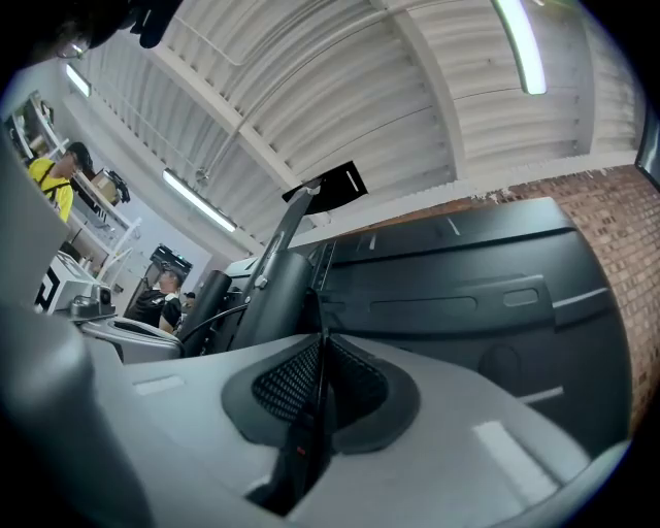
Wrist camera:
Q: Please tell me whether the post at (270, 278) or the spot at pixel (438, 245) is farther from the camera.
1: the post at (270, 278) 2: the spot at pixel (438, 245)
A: 2
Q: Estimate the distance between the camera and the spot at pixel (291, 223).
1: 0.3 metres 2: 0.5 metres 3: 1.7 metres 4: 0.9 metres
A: 1
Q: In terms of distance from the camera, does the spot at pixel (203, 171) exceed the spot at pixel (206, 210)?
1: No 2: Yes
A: 1
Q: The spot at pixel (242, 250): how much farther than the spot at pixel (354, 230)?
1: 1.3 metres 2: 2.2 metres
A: 1
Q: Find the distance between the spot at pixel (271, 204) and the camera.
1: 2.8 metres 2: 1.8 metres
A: 2
